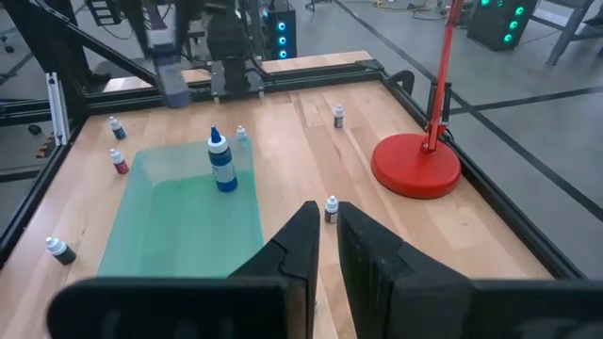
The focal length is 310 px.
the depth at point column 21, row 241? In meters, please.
0.441

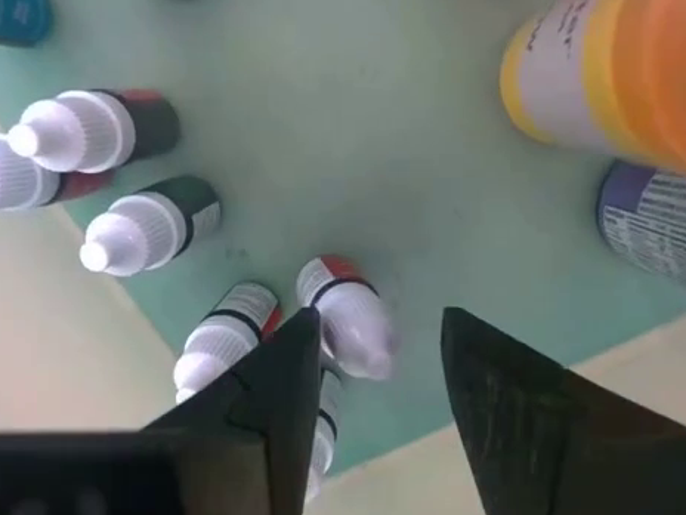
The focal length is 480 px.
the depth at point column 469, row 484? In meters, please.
0.158

